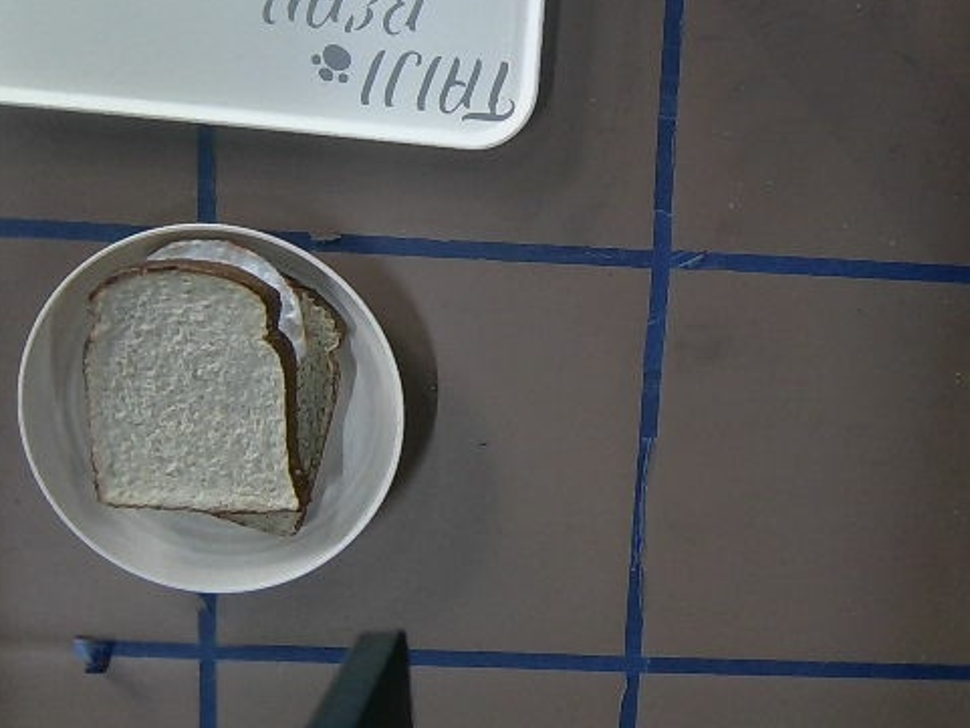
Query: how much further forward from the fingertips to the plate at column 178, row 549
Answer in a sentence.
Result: The along-axis distance from the fingertips to the plate at column 178, row 549 works out to 34.0 cm.
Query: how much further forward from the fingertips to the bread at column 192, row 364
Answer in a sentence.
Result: The along-axis distance from the fingertips to the bread at column 192, row 364 works out to 30.4 cm.
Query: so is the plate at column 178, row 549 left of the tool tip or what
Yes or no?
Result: yes
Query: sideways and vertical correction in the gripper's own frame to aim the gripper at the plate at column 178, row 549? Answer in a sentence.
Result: To line the gripper up with the plate at column 178, row 549 in its own frame, it should move 25.3 cm left and 11.2 cm down.
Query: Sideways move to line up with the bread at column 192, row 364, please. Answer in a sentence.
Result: Compared with the fingertips, the bread at column 192, row 364 sits off to the side by 22.4 cm left.
